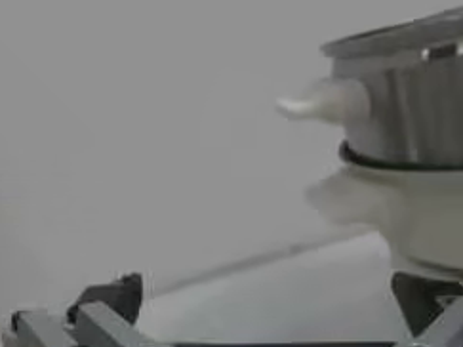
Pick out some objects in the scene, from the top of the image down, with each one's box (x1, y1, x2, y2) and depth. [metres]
white plastic handle: [276, 78, 370, 124], 0.361 m
white plastic handle: [305, 170, 404, 233], 0.366 m

